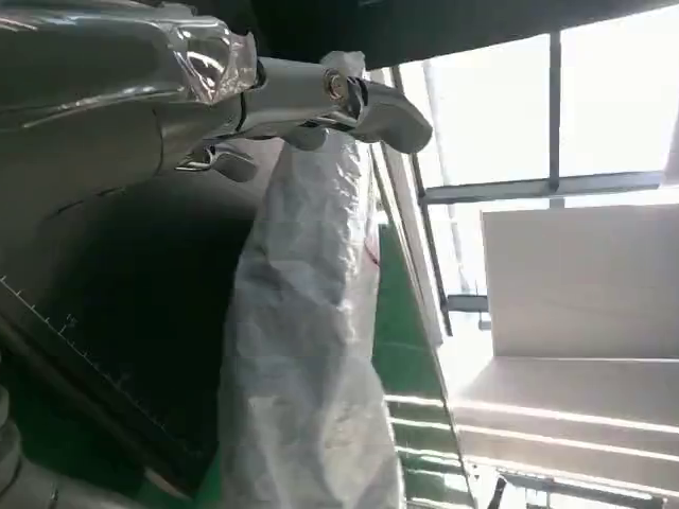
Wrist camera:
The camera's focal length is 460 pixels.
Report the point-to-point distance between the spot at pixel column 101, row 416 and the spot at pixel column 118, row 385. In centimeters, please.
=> 1.6 cm.
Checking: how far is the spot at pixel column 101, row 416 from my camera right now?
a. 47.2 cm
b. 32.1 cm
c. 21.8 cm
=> c.
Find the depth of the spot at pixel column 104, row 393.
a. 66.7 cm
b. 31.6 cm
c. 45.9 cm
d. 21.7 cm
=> d.
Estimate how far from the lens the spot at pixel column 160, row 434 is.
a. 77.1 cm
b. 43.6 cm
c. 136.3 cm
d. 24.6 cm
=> d.
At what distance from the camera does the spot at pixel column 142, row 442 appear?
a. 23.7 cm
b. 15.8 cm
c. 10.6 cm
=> a.
